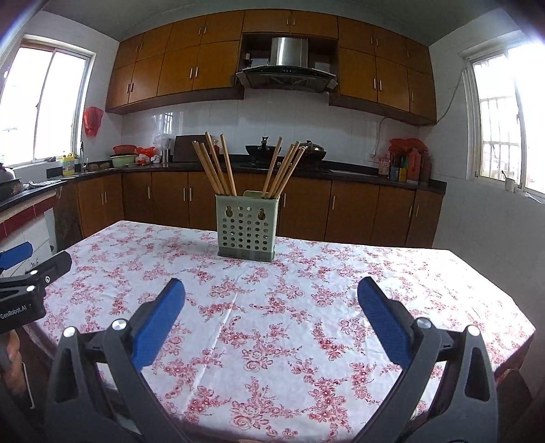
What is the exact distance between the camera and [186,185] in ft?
5.27

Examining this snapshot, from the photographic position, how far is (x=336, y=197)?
1.58 metres

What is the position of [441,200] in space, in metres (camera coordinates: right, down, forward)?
(1.631, -0.207, 1.508)

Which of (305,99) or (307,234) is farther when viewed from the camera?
(305,99)

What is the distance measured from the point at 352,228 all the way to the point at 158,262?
154.4 cm

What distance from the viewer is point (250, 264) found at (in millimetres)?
449

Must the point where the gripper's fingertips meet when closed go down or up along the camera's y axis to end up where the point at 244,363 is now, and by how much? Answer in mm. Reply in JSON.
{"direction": "down", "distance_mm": 132}

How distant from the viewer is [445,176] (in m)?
1.46

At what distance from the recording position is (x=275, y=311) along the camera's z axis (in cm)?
30.8

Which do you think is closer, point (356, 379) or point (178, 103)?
point (356, 379)

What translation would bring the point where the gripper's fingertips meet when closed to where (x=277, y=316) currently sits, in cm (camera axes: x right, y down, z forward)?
(0.8, 10.6, 16.7)

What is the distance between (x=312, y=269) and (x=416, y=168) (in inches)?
73.21

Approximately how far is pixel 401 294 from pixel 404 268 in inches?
5.54

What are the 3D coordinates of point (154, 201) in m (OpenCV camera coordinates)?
(-1.055, -0.191, 1.664)

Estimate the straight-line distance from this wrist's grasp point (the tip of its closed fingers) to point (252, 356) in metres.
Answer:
0.16

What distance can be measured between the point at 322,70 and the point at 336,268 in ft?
7.21

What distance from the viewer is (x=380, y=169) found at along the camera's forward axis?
76.99 inches

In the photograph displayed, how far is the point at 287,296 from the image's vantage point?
34.8 cm

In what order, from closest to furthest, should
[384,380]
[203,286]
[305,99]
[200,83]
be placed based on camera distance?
[384,380] → [203,286] → [200,83] → [305,99]

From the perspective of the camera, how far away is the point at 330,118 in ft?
6.30

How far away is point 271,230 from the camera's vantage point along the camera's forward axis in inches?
17.48

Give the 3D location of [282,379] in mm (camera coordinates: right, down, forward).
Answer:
(13, 178, 189)

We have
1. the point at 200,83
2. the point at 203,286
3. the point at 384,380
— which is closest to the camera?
the point at 384,380

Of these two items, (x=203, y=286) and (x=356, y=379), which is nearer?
(x=356, y=379)

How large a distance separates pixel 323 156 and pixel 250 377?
1759mm

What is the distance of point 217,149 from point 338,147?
4.106ft

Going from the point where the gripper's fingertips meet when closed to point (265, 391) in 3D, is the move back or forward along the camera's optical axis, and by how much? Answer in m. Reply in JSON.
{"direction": "forward", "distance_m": 0.043}
